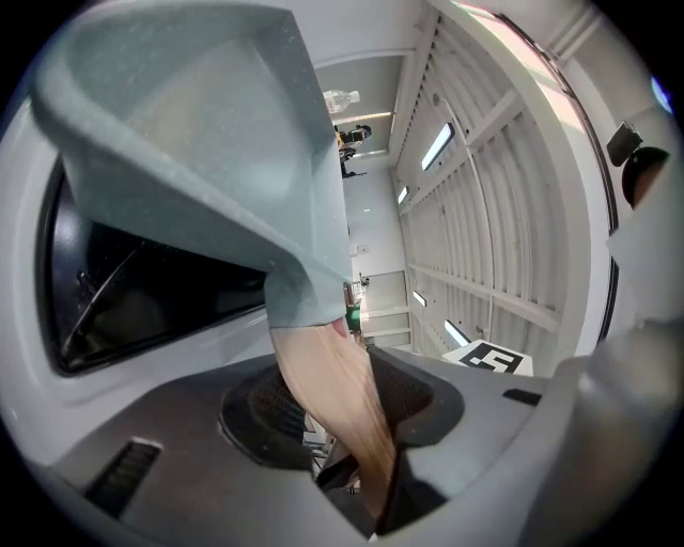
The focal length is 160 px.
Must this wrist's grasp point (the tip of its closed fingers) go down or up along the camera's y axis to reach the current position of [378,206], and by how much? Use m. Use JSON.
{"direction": "up", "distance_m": 2.039}

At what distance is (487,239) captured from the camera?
1.516 meters

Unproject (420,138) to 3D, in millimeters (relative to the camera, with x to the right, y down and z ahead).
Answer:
(1843, -3080, 2889)

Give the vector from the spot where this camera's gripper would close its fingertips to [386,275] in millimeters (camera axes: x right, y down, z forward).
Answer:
(1395, 78, 4770)

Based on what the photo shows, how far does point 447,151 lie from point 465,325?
3.139 m

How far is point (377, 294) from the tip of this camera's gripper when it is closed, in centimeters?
503.0

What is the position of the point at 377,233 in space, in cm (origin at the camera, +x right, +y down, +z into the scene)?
(112.2, -114.5, 477.9)

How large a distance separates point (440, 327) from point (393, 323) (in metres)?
1.550

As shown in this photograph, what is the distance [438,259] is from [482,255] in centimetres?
155.4

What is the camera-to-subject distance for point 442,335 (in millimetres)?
3613

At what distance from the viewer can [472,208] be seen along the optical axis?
1.927 meters

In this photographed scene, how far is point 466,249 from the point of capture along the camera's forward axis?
7.578 ft

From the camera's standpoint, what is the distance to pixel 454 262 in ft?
9.056

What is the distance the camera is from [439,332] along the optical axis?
379.6cm

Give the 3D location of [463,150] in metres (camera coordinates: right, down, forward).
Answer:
(1.613, -1.598, 1.521)

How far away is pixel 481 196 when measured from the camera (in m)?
1.427

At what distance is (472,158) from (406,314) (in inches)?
175.24

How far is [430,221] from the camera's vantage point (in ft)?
11.665

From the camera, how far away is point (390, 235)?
4750 mm

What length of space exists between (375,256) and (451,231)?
241.8 centimetres

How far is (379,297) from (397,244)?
5.730 feet
